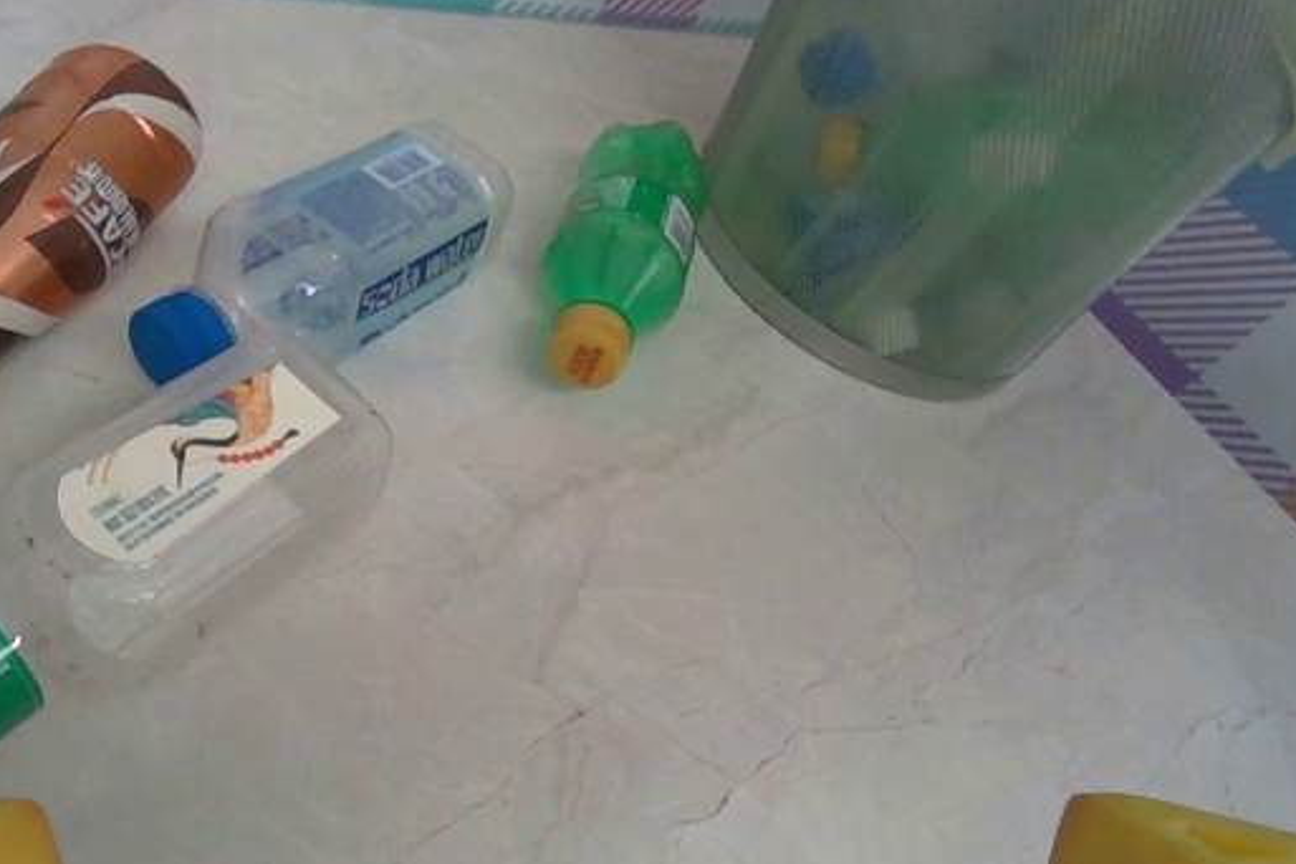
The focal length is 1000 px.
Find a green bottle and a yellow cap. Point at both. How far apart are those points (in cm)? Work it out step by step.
Green bottle: pixel (617, 261), depth ~ 39.3 cm
Yellow cap: pixel (589, 349), depth ~ 37.7 cm
Offset in the image plane ~ 3.9 cm
Depth offset = 39.3 - 37.7 = 1.6 cm
Straight-line distance = sqrt(offset in the image plane**2 + depth offset**2) = sqrt(3.9**2 + 1.6**2) = 4.2 cm
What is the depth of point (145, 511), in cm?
24.4
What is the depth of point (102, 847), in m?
0.249
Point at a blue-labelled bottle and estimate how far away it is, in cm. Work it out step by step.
Location: (332, 256)
Opposite edges: (284, 179), (356, 349)
Span in the image = sqrt((356 - 284)**2 + (349 - 179)**2) = 185 px
Actual span ~ 6.4 cm
Distance = focal length * actual span / span in the image = 1000 * 6.4 / 185 = 34.6 cm
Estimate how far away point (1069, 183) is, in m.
0.395
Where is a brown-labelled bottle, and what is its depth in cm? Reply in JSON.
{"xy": [39, 210], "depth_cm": 30.6}
